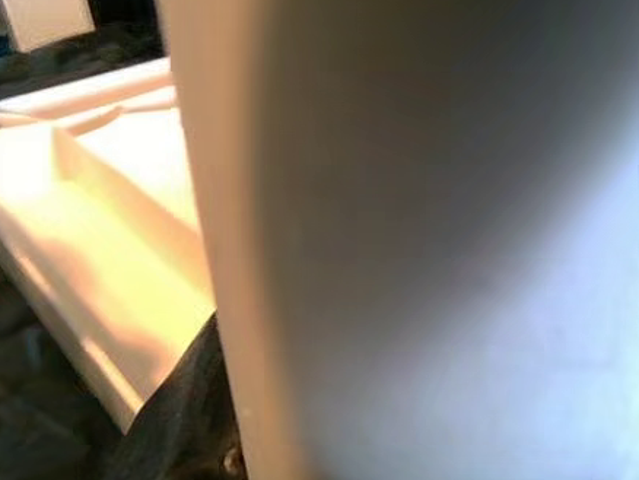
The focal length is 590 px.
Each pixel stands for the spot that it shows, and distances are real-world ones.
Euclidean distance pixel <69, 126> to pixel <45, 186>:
3cm.
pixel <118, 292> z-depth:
21cm.
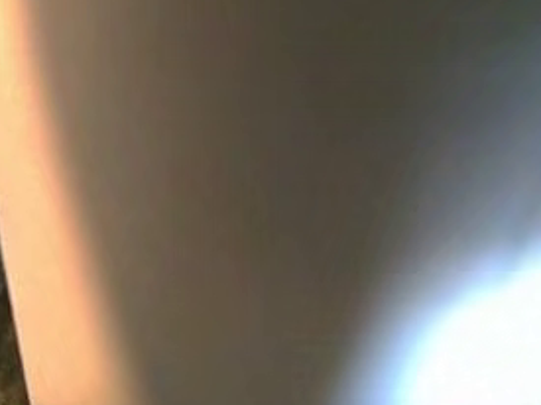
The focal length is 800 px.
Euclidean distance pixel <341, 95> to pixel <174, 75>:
1cm.
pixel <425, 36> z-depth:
5cm.
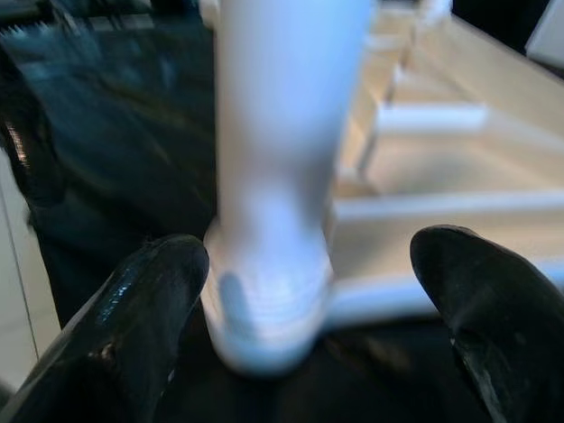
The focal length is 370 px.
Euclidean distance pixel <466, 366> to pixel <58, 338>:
8cm.
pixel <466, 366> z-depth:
8cm.
